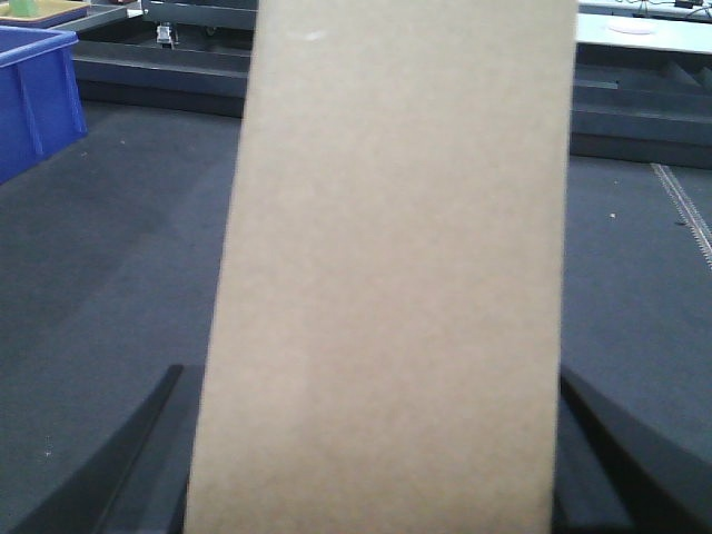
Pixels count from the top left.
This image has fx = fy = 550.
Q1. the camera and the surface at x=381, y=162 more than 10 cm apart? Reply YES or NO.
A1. NO

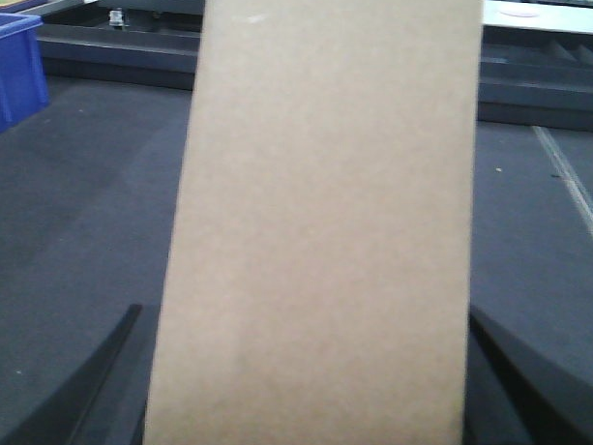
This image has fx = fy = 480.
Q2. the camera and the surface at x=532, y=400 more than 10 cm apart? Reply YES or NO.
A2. NO

